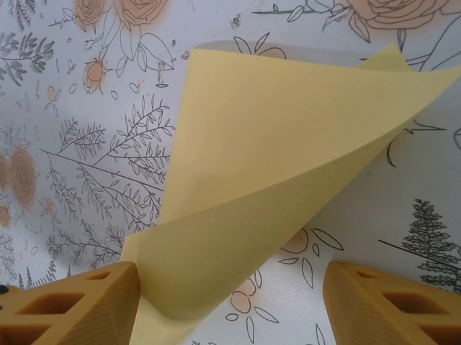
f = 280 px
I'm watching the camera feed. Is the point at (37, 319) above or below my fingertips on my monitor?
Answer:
below
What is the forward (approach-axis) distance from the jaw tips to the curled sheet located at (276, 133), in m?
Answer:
around 0.022 m
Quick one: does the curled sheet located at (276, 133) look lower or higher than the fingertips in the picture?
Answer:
higher
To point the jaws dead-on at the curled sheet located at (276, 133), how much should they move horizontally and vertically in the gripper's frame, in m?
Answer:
right: 0.014 m; up: 0.042 m
